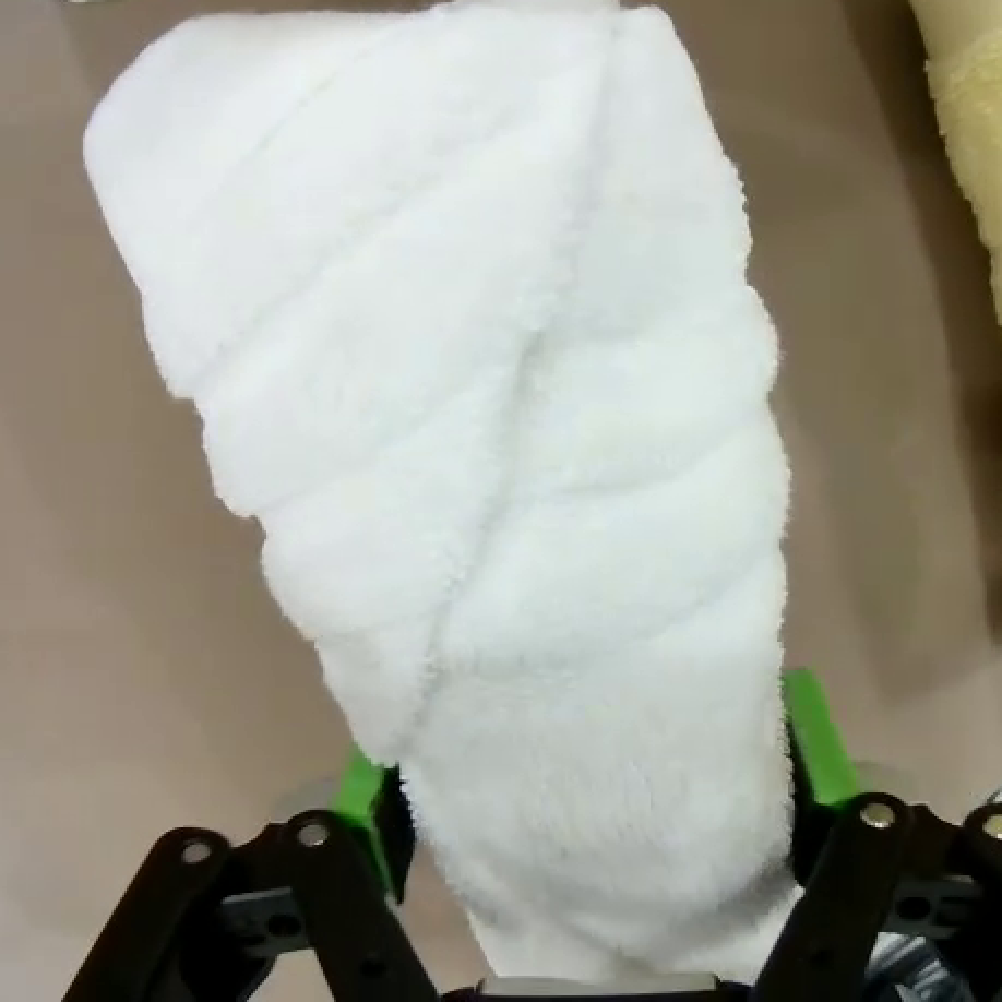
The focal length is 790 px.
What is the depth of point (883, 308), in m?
0.179
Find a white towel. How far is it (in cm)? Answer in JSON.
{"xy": [437, 243], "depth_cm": 7.6}
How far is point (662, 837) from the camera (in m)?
0.103
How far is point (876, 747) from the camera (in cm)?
22.4
